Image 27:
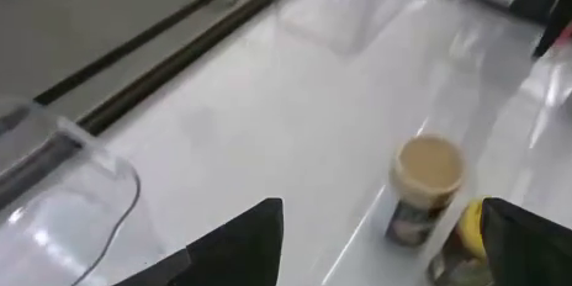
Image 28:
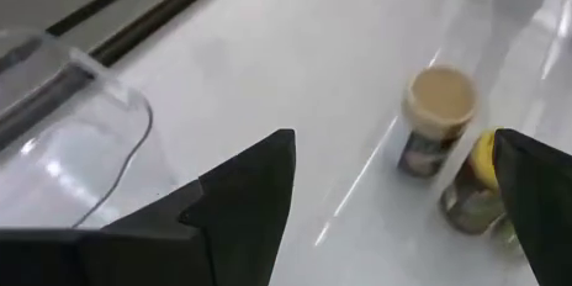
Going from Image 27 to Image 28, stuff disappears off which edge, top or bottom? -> top
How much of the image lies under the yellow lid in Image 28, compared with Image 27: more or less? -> more
